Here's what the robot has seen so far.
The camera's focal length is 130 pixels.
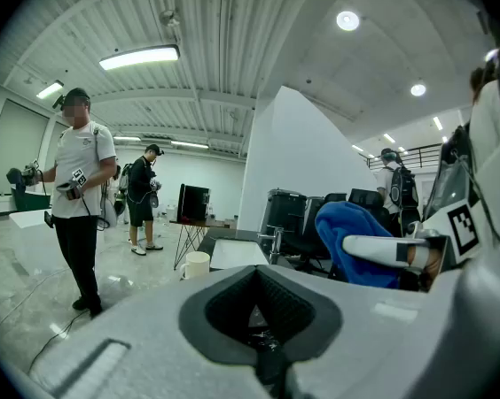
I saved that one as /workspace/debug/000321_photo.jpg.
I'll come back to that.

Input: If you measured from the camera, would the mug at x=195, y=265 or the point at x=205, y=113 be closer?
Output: The mug at x=195, y=265, I think.
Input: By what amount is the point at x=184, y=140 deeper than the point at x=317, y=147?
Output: The point at x=184, y=140 is farther by 1.63m.
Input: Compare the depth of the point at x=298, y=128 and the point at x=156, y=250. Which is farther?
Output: The point at x=298, y=128 is farther.
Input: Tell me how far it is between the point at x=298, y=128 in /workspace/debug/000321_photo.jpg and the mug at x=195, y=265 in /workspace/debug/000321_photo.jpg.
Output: roughly 3.12m
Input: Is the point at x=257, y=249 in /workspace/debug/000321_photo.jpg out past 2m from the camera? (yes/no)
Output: No
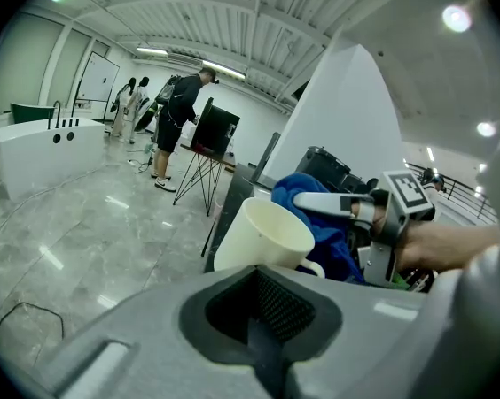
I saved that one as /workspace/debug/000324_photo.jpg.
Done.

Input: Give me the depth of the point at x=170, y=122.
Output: It's about 1.45m away.
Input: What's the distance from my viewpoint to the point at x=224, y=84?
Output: Approximately 3.70m.
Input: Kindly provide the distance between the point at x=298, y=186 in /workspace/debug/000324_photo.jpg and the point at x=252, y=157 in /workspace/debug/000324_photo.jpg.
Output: 4.83m or so.
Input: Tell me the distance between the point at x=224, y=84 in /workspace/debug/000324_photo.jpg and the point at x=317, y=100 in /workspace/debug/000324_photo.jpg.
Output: Estimated: 4.24m.
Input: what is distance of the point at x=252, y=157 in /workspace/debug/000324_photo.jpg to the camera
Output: About 4.79m from the camera.
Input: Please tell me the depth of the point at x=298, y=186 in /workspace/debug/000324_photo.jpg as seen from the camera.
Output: I'd say 0.20m.
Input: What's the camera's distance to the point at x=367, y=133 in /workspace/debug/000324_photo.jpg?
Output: I'd estimate 1.80m.
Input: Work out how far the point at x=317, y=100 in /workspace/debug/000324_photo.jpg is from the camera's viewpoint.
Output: The camera is 1.05m from the point at x=317, y=100 in /workspace/debug/000324_photo.jpg.
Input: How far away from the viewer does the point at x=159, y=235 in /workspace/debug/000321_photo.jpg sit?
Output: Depth: 2.81m.
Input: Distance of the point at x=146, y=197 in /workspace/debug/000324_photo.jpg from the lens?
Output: That's 1.43m.
